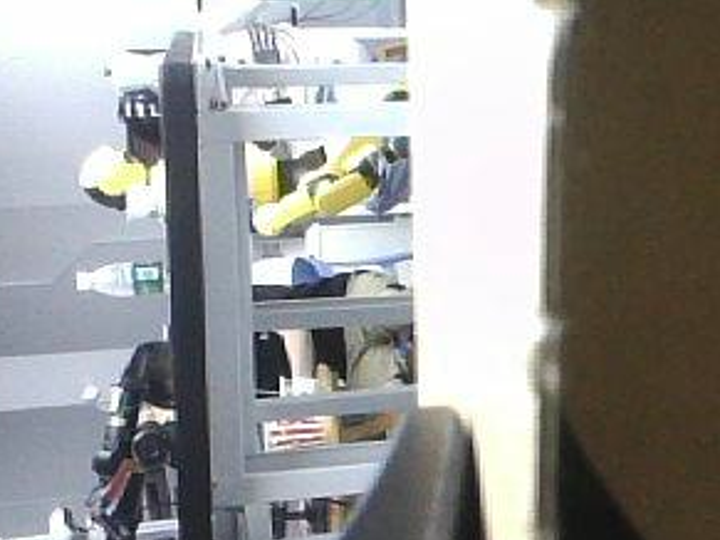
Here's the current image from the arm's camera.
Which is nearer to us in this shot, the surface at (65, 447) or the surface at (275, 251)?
surface at (275, 251)

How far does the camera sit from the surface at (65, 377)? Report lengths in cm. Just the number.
513

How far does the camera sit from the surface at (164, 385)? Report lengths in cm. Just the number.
236

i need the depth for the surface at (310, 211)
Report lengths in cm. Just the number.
307

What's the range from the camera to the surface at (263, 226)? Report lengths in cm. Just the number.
316

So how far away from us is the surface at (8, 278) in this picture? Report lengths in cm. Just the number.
515

